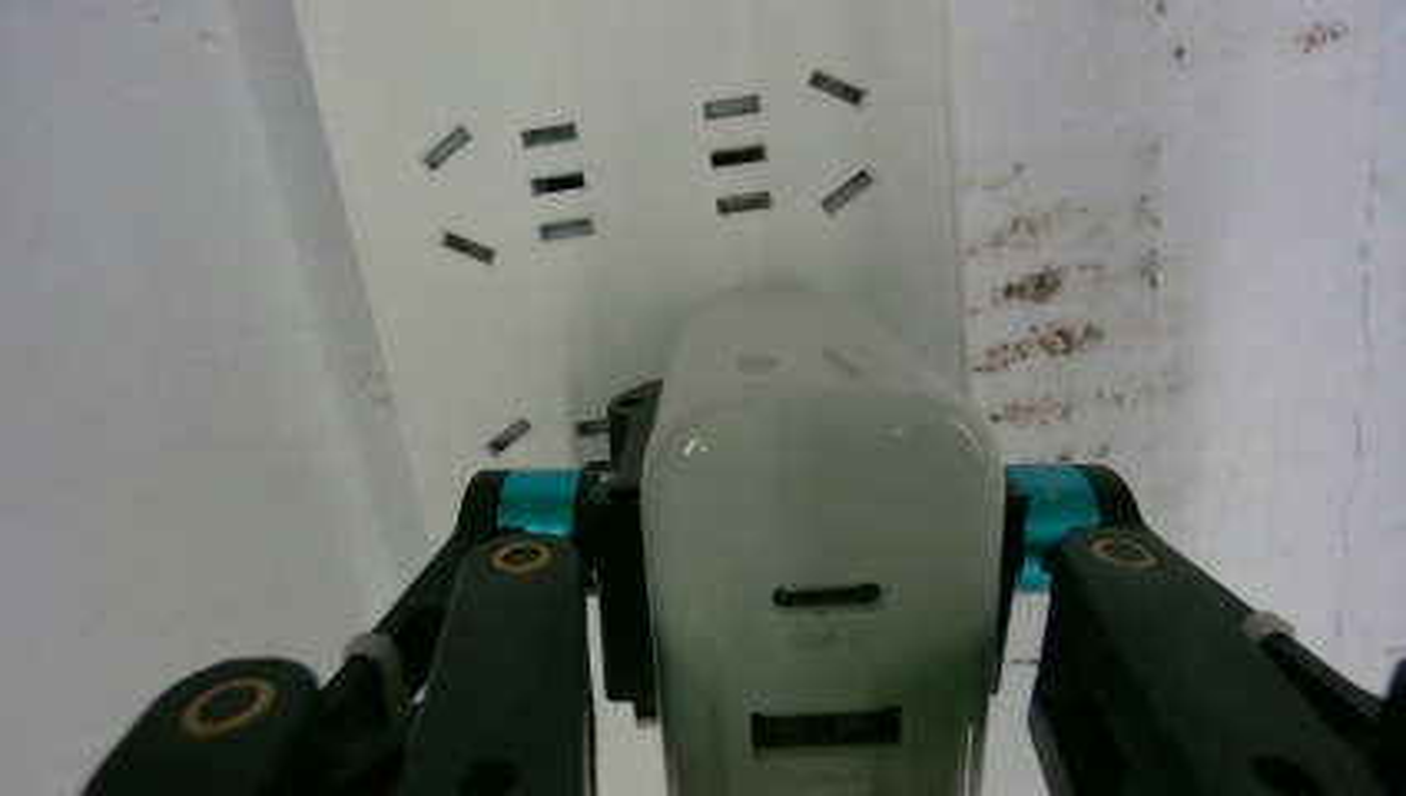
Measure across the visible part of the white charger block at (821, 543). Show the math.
Real size ≈ 3.2 cm
Edge pixels: (644, 543), (1003, 543)
Size in pixels = 1003 - 644 = 359 px
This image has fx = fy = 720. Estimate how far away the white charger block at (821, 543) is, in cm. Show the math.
Distance = focal length × real size / size in pixels = 720 × 3.2 / 359 = 6.4 cm
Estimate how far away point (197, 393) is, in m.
0.138
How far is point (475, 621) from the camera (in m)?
0.063
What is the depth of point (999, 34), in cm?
12.0
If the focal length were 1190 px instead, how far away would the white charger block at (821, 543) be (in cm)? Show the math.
Distance = focal length × real size / size in pixels = 1190 × 3.2 / 359 = 10.6 cm
